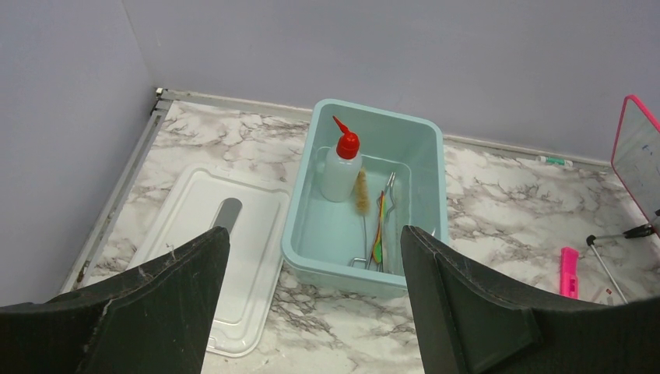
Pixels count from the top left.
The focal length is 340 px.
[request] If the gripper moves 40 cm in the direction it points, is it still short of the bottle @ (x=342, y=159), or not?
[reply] no
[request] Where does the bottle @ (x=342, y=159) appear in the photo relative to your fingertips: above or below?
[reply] above
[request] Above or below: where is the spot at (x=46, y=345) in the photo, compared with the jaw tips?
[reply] below
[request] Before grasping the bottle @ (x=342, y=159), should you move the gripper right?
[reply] yes
